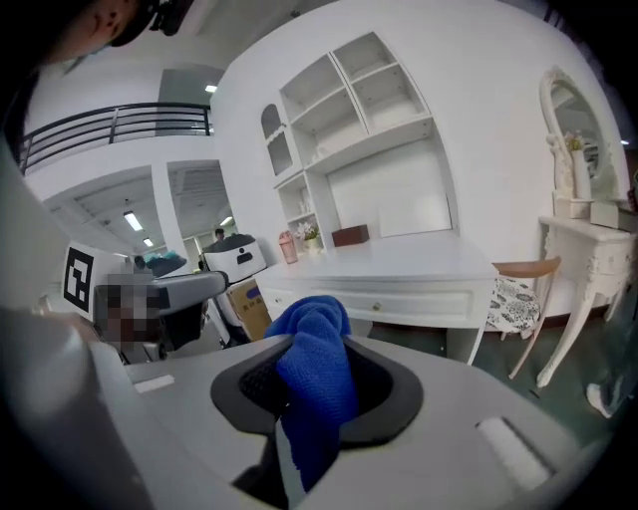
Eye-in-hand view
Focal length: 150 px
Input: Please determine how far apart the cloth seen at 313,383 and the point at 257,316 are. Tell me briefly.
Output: The distance is about 1.187 metres.
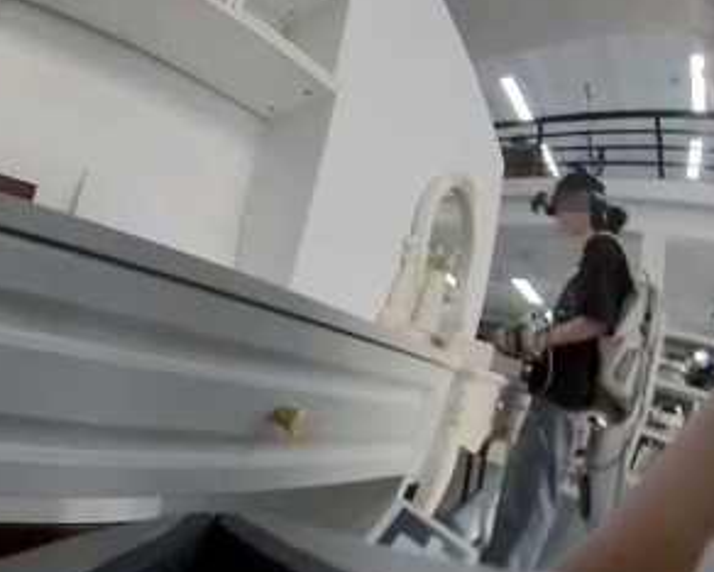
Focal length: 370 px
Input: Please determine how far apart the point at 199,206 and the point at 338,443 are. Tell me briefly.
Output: The distance is about 0.674 metres.
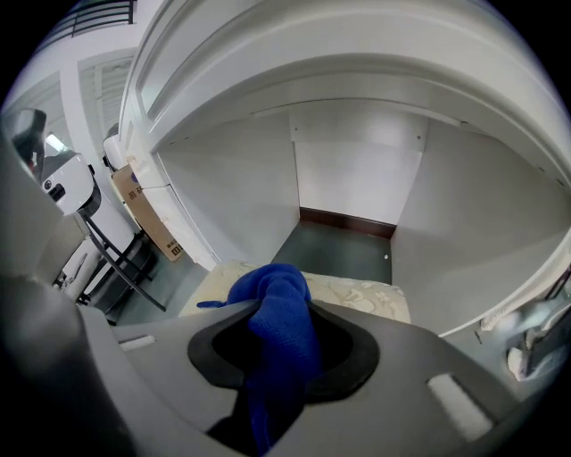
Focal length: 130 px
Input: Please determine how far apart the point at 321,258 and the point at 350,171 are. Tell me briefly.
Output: The distance is about 0.444 metres.
